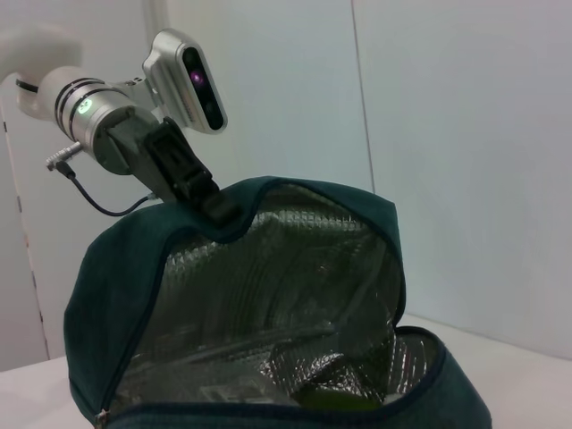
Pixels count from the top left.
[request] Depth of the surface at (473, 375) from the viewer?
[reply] 50.5 centimeters.
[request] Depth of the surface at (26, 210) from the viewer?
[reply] 134.4 centimeters.
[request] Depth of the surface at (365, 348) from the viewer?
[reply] 40.1 centimeters.
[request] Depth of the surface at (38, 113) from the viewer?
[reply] 50.9 centimeters.
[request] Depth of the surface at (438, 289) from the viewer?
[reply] 63.6 centimeters.
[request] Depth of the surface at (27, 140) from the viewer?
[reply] 132.8 centimeters.
